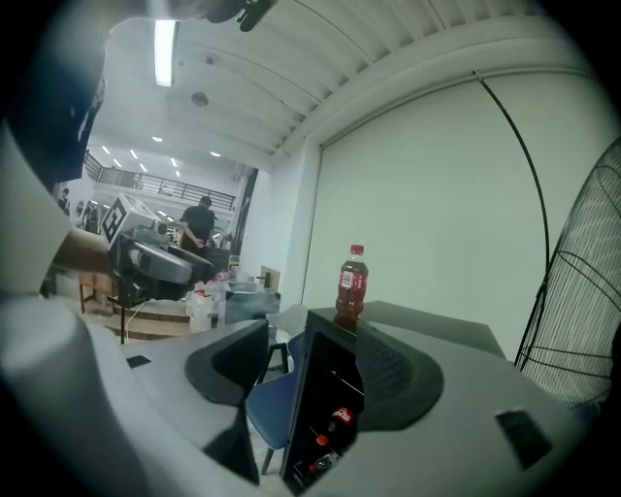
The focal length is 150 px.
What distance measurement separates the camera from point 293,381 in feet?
2.326

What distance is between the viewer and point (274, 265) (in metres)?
1.622

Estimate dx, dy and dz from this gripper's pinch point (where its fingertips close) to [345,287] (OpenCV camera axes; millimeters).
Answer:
(76, 24, 178)

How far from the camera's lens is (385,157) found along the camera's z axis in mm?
926

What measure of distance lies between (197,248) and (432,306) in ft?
8.031

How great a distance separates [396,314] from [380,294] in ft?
1.782

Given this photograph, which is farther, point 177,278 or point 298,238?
point 298,238

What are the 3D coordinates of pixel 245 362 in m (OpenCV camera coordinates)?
(-0.037, 0.063, 0.066)

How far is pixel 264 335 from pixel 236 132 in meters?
2.703

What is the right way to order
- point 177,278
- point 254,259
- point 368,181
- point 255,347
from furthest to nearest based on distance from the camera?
point 254,259 > point 368,181 > point 177,278 > point 255,347

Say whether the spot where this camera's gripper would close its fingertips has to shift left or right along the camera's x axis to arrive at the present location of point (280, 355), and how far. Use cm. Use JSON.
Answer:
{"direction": "left", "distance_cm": 20.0}

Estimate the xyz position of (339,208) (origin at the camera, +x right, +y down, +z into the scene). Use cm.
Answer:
(24.1, -36.2, 124.8)

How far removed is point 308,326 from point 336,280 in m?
0.868

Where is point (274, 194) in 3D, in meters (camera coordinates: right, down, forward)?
(-0.544, -0.795, 2.016)

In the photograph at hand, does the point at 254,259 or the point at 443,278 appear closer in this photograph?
the point at 443,278

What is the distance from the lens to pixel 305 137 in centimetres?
161.0

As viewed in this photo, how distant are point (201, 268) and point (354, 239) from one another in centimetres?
101.8

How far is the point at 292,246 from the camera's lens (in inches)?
56.72

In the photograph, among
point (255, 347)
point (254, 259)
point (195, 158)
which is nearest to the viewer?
point (255, 347)

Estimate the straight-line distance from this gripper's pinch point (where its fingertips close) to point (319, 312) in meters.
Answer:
0.224

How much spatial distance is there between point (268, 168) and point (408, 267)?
2.532m

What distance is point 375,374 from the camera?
0.209ft

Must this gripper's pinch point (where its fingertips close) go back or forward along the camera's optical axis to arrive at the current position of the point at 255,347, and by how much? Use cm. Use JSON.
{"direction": "back", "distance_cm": 3.0}

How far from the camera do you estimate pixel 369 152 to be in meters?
1.051

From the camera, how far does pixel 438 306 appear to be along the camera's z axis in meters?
0.575

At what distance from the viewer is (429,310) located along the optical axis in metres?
0.605

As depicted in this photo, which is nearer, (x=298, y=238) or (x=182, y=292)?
(x=182, y=292)
